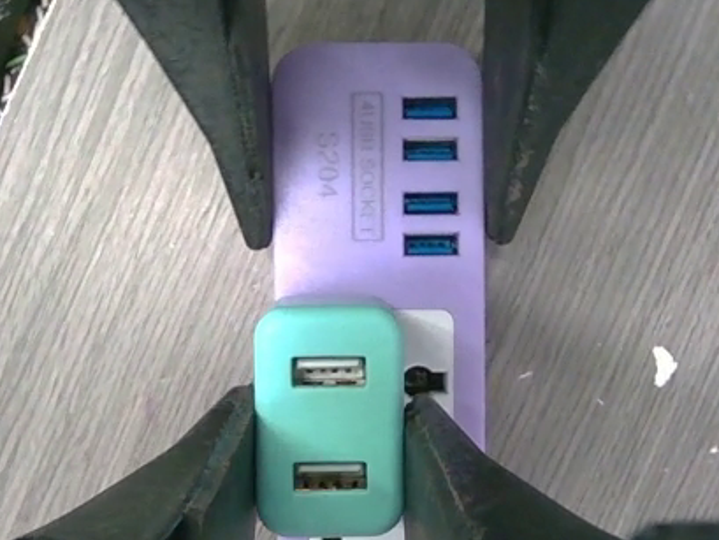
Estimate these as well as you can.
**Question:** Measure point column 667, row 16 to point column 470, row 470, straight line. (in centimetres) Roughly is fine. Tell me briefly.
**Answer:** It's about 16 centimeters.

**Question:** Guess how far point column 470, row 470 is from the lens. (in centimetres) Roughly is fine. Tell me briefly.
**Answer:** I'd estimate 10 centimeters.

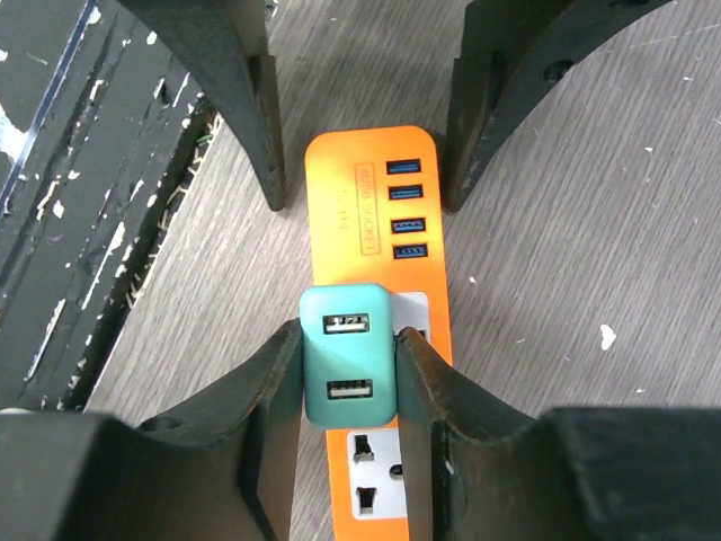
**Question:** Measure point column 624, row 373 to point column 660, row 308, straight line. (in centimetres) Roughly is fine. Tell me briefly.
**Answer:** It's about 3 centimeters.

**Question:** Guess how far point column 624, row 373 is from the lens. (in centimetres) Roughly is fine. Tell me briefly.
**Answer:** I'd estimate 21 centimeters.

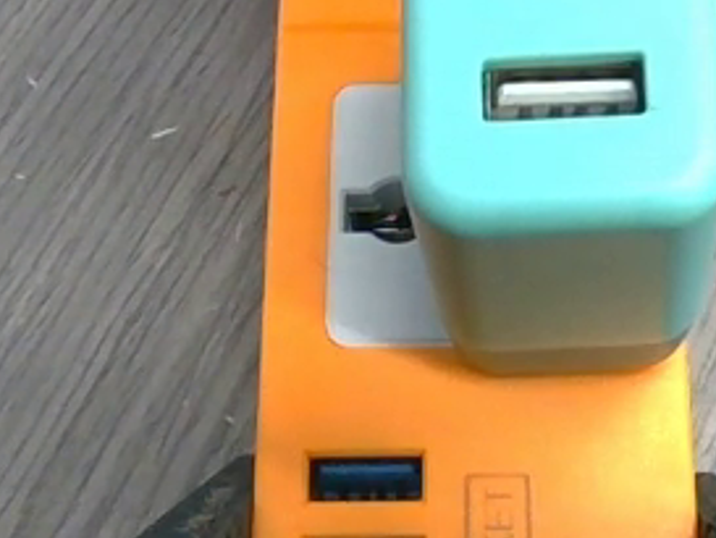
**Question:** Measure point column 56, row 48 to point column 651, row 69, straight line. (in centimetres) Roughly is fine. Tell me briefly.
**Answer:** It's about 12 centimeters.

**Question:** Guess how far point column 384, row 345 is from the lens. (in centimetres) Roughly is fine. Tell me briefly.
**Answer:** I'd estimate 13 centimeters.

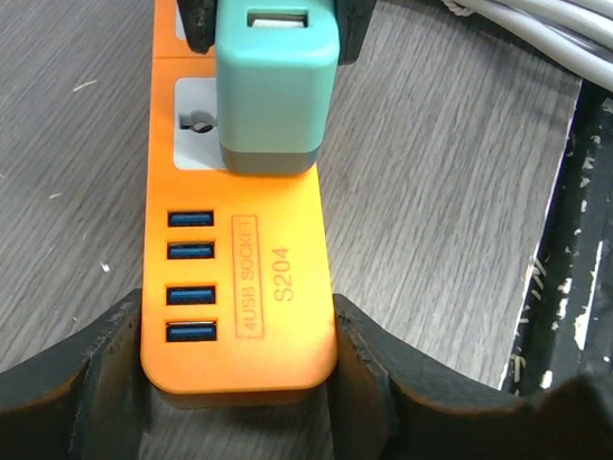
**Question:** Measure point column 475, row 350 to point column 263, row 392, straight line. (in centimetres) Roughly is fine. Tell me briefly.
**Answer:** It's about 8 centimeters.

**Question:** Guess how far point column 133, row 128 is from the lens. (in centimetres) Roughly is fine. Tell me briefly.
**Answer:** I'd estimate 17 centimeters.

